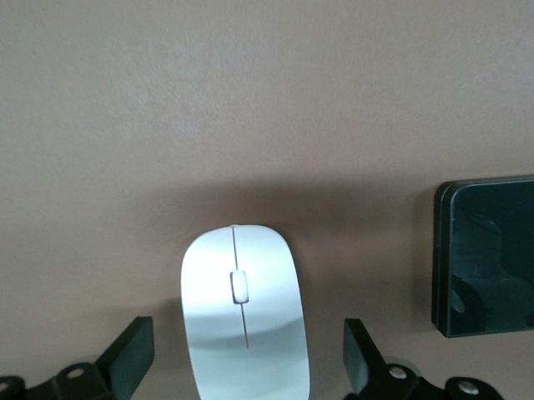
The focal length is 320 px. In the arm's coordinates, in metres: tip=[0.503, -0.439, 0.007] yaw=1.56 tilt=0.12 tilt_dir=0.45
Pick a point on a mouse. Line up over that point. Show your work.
Mouse: at (242, 302)
Where the gripper would land: (249, 325)
Error right in the picture ≈ -0.003 m
Error up in the picture ≈ 0.015 m
Picture right, in the arm's axes = (cos(yaw), sin(yaw)) = (cos(1.56), sin(1.56)) = (0.011, 1.000)
Picture up, in the arm's axes = (-sin(yaw), cos(yaw)) = (-1.000, 0.011)
Move = error right · picture right + error up · picture up = -0.003 · (0.011, 1.000) + 0.015 · (-1.000, 0.011) = (-0.015, -0.003) m
Target = tip + move = (0.503, -0.439) + (-0.015, -0.003) = (0.488, -0.442) m
Distance to move = √((-0.015)² + (-0.003)²) = 0.015 m
Lined up already (within 0.02 m)? 0.015 < 0.02, so yes
